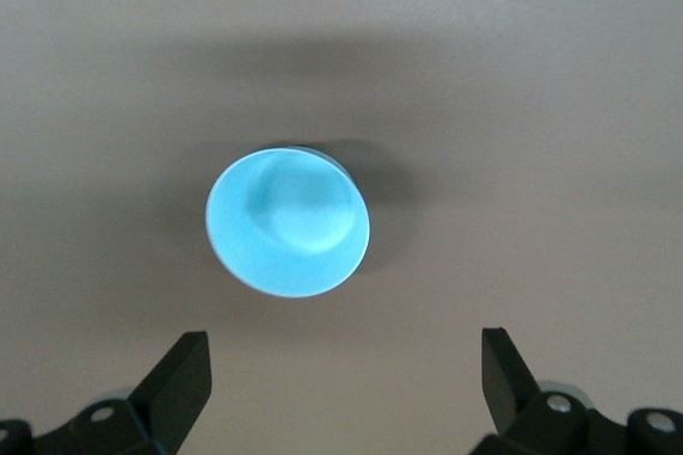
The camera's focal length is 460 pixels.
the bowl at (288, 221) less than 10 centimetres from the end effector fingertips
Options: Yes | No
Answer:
No
